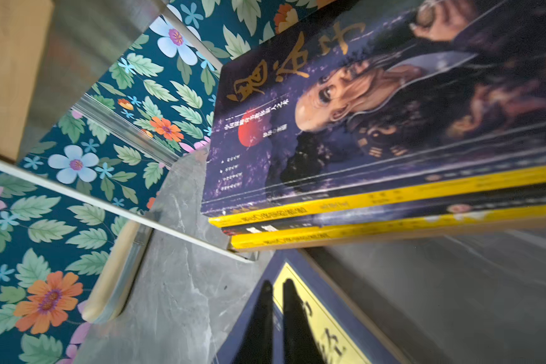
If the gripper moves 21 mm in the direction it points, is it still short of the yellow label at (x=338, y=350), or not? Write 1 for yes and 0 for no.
0
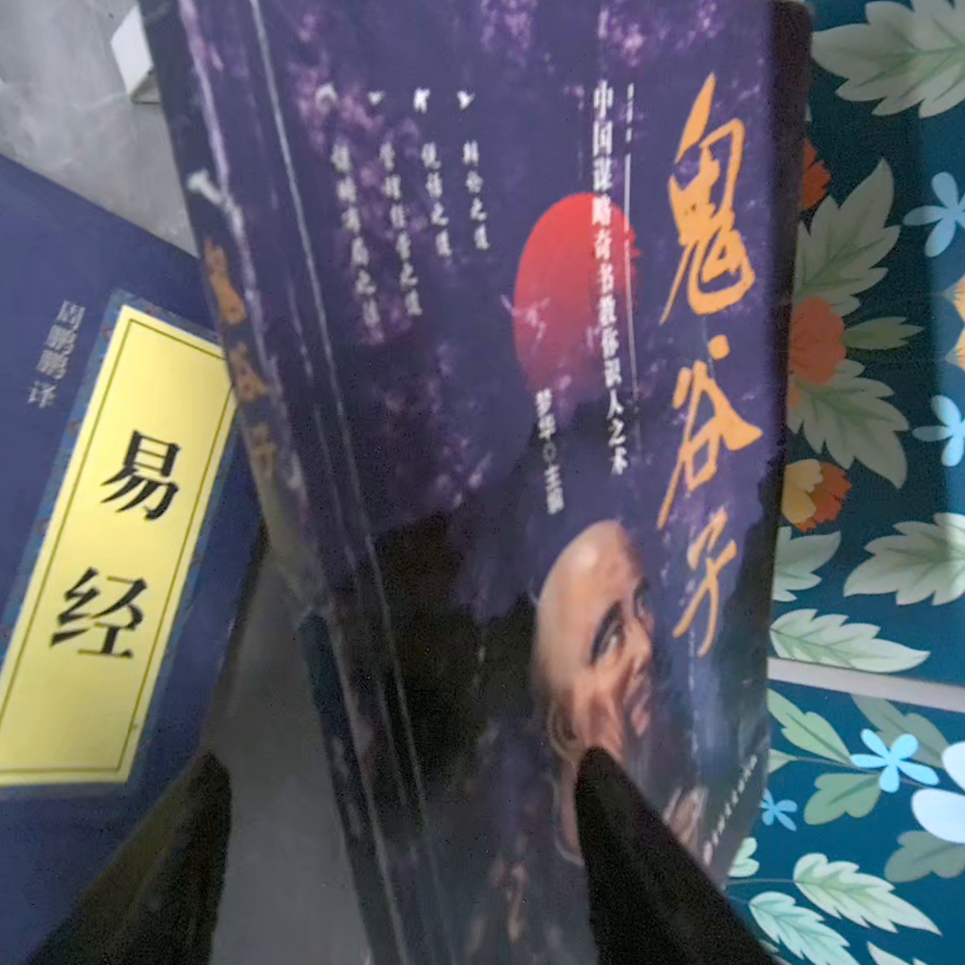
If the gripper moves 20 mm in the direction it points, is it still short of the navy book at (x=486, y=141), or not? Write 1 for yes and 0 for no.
1
